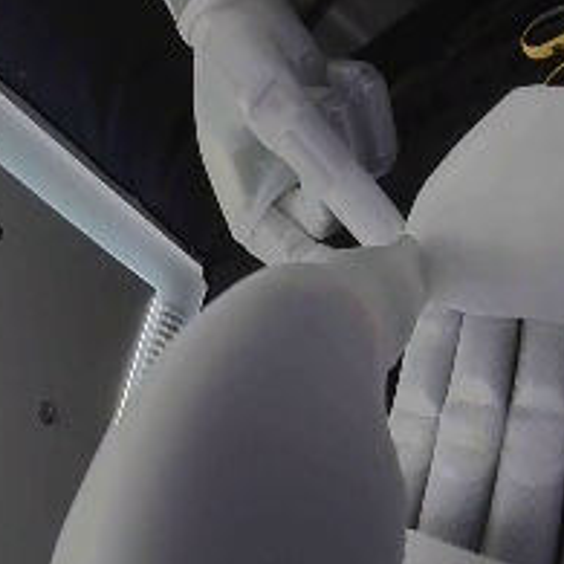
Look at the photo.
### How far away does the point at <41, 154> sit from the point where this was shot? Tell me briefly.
The z-distance from the camera to the point at <41, 154> is 127.4 centimeters.

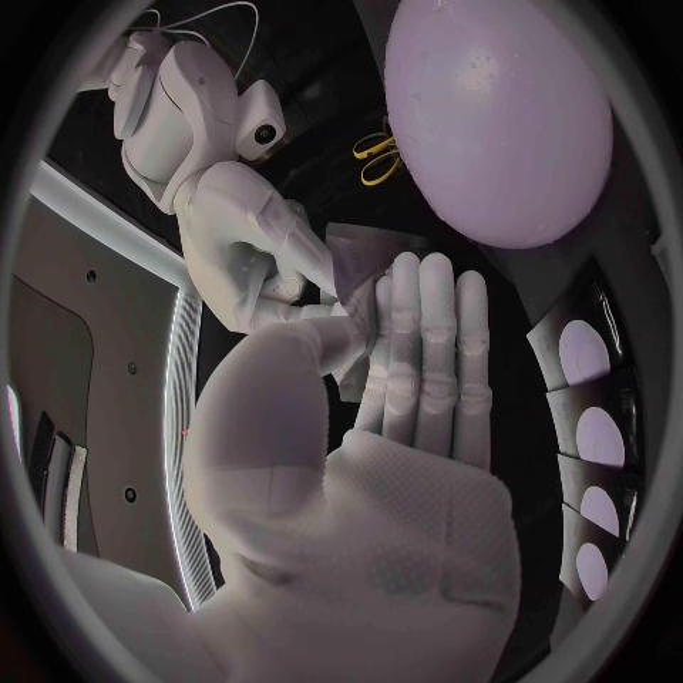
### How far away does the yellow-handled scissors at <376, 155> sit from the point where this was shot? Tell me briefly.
The z-distance from the camera to the yellow-handled scissors at <376, 155> is 31.0 centimeters.

